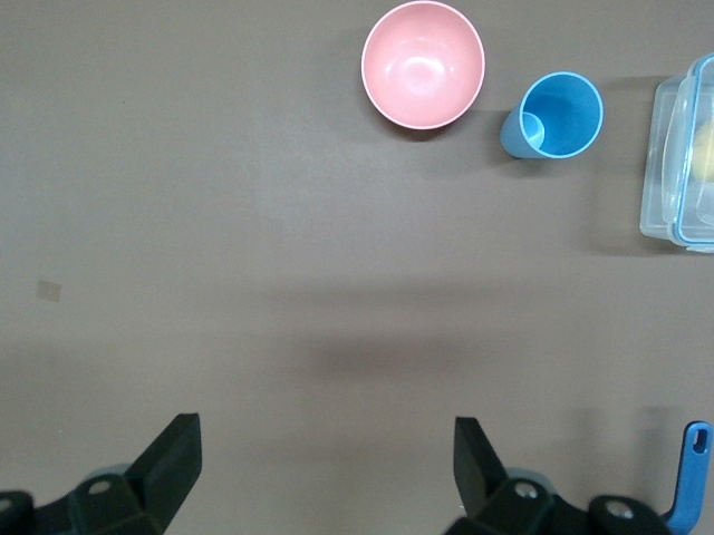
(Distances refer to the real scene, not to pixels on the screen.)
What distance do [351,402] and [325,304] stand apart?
137 mm

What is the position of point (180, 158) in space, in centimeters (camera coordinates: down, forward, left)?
(-13.7, 53.3, 22.3)

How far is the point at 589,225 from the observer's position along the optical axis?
1.777ft

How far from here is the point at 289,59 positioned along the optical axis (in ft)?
1.699

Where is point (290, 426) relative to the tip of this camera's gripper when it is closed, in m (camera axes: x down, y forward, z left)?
(0.151, 0.412, 0.082)

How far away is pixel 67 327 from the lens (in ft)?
1.841

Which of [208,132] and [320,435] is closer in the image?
[208,132]

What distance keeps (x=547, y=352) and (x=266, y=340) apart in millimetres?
367

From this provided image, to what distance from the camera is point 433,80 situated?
1.660ft

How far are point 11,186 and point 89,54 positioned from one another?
194 mm

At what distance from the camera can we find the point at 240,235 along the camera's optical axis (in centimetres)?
54.4

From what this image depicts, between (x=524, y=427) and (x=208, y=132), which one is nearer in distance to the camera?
(x=208, y=132)

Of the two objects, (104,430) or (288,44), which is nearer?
(288,44)

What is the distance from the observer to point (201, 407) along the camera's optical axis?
574mm

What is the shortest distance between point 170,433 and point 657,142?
0.607 m

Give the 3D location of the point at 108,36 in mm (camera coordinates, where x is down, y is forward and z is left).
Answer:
(-281, 515, 303)

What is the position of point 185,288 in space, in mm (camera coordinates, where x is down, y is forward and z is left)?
(24, 553, 224)

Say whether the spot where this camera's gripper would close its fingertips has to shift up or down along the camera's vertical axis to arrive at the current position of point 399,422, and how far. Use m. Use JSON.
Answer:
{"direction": "down", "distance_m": 0.146}

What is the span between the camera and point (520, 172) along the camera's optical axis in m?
0.534

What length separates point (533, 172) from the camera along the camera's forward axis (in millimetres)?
534

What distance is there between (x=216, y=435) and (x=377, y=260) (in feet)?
1.050

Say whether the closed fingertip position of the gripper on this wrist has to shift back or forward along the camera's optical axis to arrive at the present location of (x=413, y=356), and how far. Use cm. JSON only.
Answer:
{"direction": "forward", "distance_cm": 40.0}

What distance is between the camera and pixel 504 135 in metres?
0.504

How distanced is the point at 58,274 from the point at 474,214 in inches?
21.19

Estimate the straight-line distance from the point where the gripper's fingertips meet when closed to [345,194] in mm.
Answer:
403
